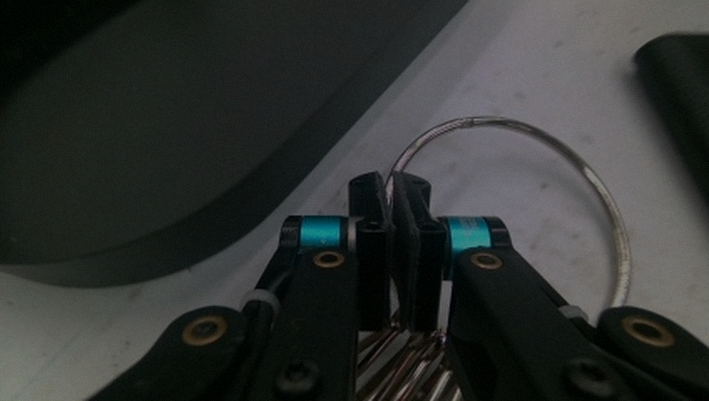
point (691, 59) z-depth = 145mm
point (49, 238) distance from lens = 127mm
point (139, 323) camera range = 116mm
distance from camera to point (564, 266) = 125mm
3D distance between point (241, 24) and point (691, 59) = 196mm
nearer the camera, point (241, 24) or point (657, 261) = Point (657, 261)
